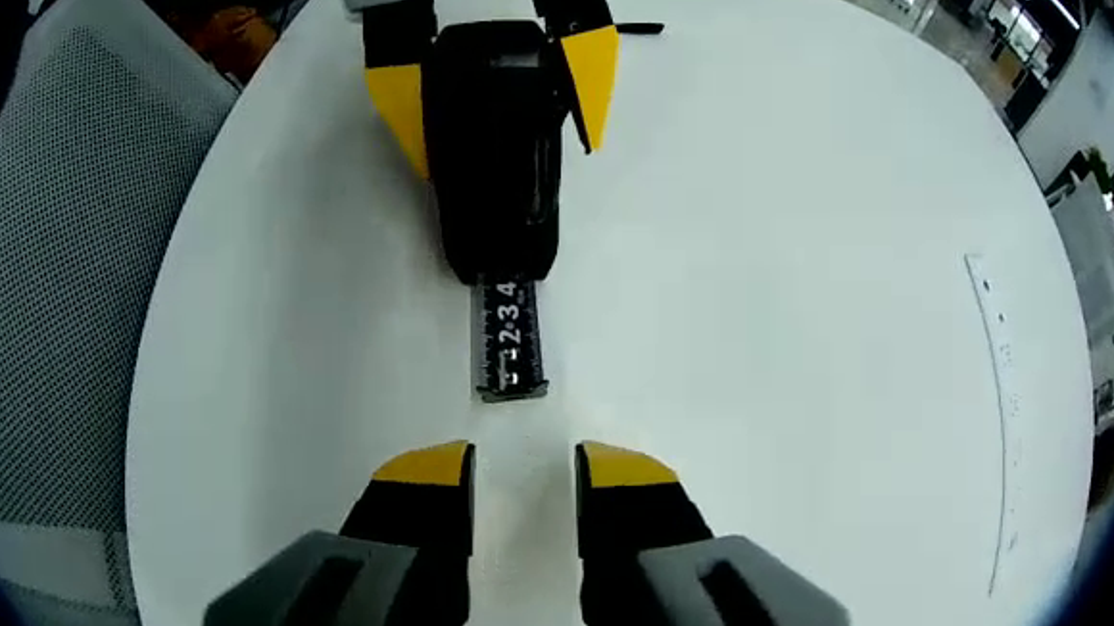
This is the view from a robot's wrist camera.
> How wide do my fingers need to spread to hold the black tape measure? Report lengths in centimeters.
It measures about 2.3 cm.
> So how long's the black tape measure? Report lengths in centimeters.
That's around 4.6 cm.
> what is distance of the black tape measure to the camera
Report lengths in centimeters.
It's 14.4 cm away.
